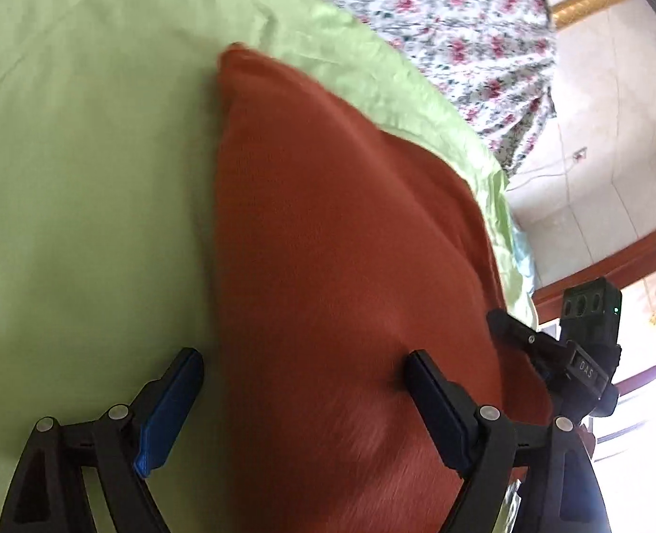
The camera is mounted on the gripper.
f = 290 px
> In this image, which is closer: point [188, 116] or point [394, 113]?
Point [188, 116]
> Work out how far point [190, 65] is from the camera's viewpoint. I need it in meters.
0.140m
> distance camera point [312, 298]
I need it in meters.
0.100m
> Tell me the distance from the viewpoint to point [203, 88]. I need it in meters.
0.144m
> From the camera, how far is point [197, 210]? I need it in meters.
0.124m
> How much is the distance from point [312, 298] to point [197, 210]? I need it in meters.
0.070m
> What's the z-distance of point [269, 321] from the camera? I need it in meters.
0.096m
